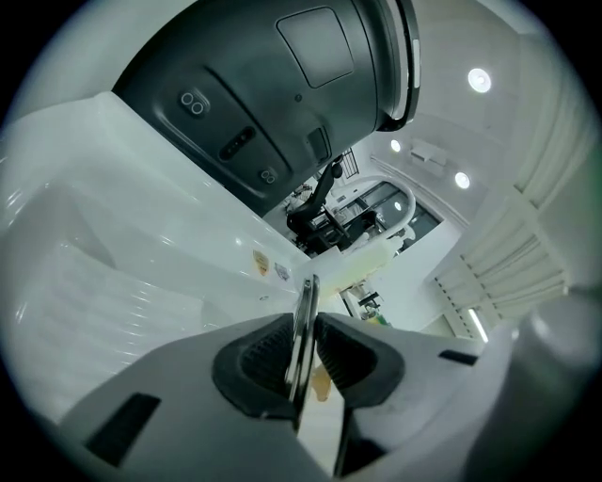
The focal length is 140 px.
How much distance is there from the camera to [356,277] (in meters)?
0.333

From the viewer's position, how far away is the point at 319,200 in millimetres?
1291

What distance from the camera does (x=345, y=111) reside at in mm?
277

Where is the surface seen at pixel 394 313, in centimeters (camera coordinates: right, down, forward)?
(237.6, 188.2, 309.5)

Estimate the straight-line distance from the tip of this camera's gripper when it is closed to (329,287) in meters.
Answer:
0.236

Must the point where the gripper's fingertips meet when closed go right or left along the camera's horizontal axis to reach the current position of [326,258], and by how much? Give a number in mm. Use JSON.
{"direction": "right", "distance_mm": 41}

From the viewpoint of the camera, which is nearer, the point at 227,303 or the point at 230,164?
the point at 227,303

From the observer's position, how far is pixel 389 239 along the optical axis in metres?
0.334

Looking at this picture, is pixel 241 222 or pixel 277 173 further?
pixel 277 173

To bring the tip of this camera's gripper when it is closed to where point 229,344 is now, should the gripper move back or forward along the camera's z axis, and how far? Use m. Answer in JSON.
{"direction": "back", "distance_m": 0.054}

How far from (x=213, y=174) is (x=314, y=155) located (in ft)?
0.876

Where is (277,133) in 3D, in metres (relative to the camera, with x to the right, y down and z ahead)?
(-0.056, -0.236, 0.265)

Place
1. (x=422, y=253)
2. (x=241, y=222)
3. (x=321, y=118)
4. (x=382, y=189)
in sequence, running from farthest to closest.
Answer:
(x=382, y=189), (x=422, y=253), (x=321, y=118), (x=241, y=222)

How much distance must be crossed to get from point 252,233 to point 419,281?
14.546ft

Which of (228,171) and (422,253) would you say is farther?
(422,253)

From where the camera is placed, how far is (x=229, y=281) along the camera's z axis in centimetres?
16.8

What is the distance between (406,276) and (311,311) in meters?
4.334

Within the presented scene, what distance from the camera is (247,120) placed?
0.218 m

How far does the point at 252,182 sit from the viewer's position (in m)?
0.338

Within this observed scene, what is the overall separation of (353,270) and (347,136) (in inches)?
14.98

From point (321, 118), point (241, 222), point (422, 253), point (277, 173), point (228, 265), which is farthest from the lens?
point (422, 253)

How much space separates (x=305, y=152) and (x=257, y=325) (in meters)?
0.390

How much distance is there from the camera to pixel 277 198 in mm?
441

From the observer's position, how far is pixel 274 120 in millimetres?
239

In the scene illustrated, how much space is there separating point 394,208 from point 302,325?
5.945 m

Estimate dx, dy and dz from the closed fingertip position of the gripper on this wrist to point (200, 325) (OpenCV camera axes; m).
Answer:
(-0.131, 0.048, 0.023)

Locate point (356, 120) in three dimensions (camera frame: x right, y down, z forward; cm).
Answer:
(15.1, -33.9, 31.5)
